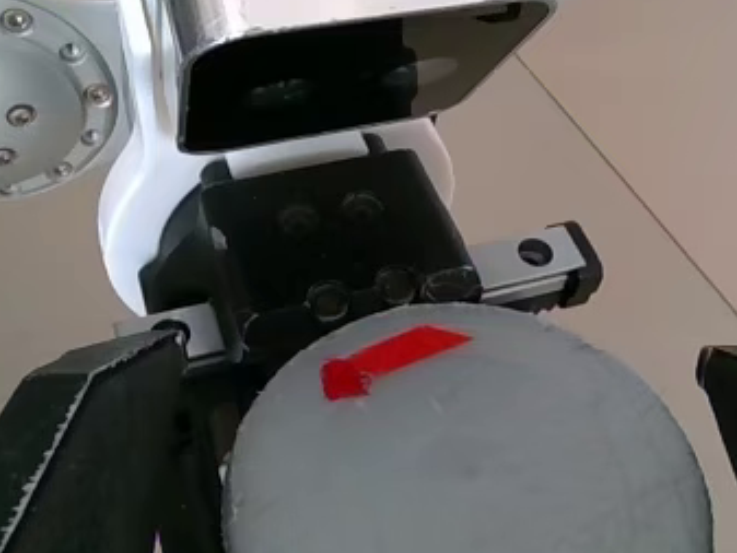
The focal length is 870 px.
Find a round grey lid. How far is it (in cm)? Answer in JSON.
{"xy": [469, 543], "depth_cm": 8.3}
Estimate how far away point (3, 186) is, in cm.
18.6
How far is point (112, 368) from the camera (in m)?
0.080
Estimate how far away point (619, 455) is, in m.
0.091
